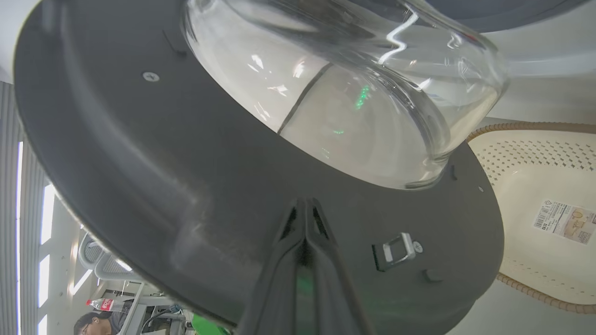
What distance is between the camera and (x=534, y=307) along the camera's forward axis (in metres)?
0.400

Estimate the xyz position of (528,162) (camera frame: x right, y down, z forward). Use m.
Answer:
(0.390, -0.041, 0.369)

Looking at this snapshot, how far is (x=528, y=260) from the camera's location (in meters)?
0.375

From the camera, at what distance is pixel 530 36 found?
10.46 inches

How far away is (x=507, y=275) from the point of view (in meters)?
0.336

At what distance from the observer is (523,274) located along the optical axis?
0.340m

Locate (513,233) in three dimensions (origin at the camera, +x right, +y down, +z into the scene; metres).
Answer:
(0.385, 0.083, 0.391)

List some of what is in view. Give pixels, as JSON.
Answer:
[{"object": "glass bowl", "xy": [354, 107]}, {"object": "latch hook", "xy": [396, 249]}]

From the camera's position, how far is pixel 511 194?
0.383 metres

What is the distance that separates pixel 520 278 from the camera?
12.99 inches

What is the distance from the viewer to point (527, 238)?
0.392 meters
